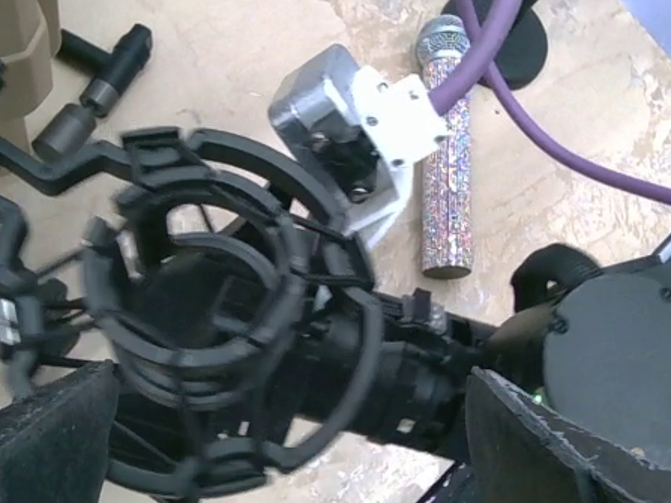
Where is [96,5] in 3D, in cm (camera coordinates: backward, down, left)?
(-51.4, -19.5, 19.0)

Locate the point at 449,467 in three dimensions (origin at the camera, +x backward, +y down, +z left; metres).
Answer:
(-0.482, 0.163, -0.086)

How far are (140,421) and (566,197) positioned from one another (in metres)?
0.48

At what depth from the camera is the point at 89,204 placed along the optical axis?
0.46 metres

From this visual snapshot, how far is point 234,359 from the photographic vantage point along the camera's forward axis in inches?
7.31

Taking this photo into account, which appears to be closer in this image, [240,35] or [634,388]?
[634,388]

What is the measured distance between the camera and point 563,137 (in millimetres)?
618

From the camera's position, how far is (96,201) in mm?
464

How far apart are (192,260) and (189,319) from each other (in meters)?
0.02

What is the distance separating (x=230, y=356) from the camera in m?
0.19

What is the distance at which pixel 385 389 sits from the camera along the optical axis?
0.747ft

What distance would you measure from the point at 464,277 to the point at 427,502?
0.18 m

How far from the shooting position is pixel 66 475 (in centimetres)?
11.3

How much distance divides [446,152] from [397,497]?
0.894 feet

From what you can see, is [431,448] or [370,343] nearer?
[370,343]

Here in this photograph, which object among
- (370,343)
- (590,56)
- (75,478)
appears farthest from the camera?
(590,56)

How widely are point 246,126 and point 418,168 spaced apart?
148 mm

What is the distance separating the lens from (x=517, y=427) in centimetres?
10.8

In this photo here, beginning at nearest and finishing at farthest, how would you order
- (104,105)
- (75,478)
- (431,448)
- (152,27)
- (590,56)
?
(75,478) < (431,448) < (104,105) < (152,27) < (590,56)

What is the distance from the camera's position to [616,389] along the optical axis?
16.9 centimetres

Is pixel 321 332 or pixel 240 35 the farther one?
pixel 240 35

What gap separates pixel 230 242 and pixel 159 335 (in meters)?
0.04

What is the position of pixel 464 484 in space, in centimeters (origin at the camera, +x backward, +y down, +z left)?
(-47.8, 17.5, -9.7)
